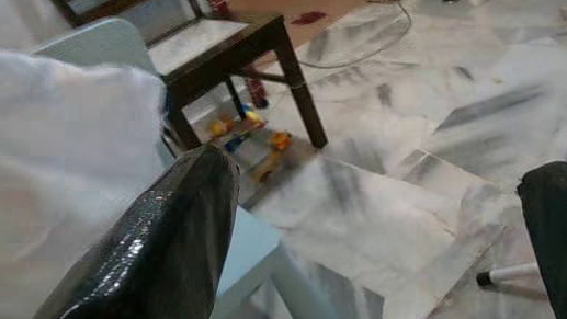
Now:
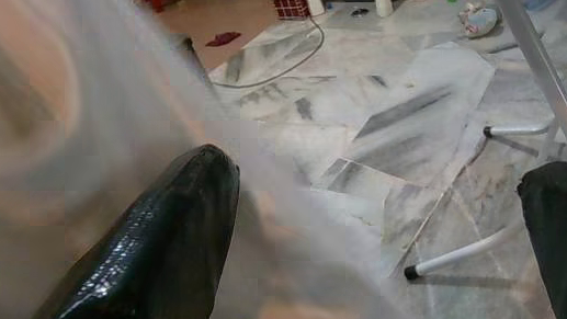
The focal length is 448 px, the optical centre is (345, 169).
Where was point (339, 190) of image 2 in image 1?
[414, 182]
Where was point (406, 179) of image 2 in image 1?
[486, 179]
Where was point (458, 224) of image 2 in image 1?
hidden
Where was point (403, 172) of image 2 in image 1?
[483, 172]
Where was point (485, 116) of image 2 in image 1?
out of view
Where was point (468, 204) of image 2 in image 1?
hidden
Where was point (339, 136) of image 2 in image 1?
[418, 126]
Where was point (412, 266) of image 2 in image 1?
[486, 272]
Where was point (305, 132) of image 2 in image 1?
[383, 118]
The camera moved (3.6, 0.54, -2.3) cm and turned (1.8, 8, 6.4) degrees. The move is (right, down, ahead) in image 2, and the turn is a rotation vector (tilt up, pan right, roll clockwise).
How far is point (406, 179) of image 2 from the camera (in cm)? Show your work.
In image 1: (486, 179)
Lens distortion: small
Without the rotation = (486, 179) rotated by (-1.8, -8, -6.4) degrees = (421, 181)
Disparity in x = 421 - 406 = 15 px
Pixels from centre = 421 - 345 = 76 px
Depth = (focal length * move right - pixels from centre * move ahead) / disparity = (448 * 3.6 - 76 * (-2.3)) / 15 = (1612.8 - (-174.8)) / 15 = 1787.6 / 15 = 119.2 cm
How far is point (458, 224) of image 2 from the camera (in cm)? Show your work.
In image 1: hidden, so can't triangulate
Depth ≈ 102.4 cm
